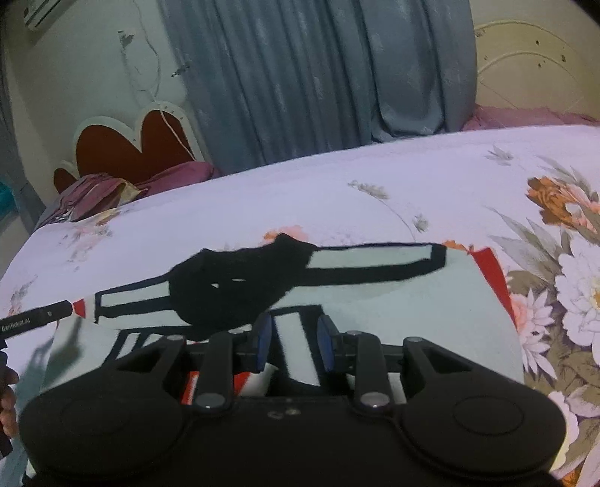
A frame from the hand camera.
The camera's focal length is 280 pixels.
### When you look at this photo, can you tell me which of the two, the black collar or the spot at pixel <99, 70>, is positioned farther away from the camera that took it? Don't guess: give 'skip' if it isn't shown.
The spot at pixel <99, 70>

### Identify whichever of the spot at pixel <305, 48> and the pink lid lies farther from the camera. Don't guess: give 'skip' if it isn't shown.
skip

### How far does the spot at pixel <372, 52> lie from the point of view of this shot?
40.2 in

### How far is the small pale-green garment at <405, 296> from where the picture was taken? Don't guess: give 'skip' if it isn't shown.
7.8 in

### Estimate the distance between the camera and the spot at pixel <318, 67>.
44.5 in

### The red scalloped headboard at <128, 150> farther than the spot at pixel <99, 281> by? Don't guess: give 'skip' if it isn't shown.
43.6 in

